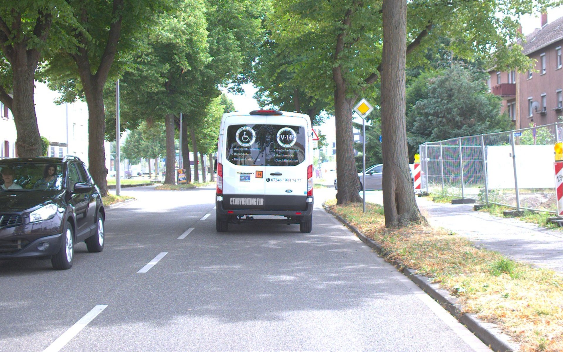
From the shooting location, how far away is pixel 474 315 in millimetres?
9279

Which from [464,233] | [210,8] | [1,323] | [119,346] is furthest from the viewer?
[210,8]

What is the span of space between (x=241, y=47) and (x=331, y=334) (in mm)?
50792

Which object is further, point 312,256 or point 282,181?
point 282,181

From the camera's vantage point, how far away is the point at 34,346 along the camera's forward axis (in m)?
8.12

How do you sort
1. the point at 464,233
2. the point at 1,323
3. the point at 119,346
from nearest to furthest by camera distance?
1. the point at 119,346
2. the point at 1,323
3. the point at 464,233

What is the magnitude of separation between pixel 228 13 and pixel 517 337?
53700 millimetres

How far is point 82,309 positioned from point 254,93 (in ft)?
185

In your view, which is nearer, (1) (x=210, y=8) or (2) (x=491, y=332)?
(2) (x=491, y=332)

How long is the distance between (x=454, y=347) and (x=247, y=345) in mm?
1713

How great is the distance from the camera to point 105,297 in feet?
36.3

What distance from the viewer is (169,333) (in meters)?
8.72

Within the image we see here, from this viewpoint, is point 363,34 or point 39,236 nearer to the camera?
point 39,236

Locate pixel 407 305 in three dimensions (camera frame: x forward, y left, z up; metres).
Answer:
(10.58, -1.34, -1.39)

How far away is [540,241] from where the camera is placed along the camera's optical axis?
657 inches

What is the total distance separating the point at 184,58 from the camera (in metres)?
54.6

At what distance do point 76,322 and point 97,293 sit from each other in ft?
6.96

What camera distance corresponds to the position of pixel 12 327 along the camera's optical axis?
913 cm

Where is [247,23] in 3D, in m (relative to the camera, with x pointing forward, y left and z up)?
(62.08, 1.99, 9.16)

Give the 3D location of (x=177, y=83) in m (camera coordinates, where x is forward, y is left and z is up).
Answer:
(59.57, 6.05, 5.25)

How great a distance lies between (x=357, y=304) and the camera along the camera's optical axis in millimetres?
10620

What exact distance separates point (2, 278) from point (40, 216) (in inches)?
41.8

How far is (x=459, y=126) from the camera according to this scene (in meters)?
58.3
